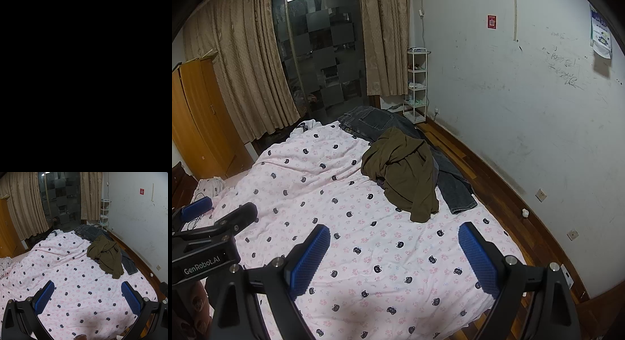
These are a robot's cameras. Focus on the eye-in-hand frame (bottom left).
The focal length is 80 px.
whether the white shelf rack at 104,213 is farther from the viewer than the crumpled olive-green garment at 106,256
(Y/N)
Y
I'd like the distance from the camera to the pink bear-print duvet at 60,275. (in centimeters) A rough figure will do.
77 cm
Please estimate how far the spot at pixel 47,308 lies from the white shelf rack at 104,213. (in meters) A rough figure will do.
2.27 m
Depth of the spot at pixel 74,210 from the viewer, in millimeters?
1822 mm
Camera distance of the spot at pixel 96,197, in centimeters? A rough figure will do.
154 cm
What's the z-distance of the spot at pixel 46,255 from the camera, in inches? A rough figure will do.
31 in
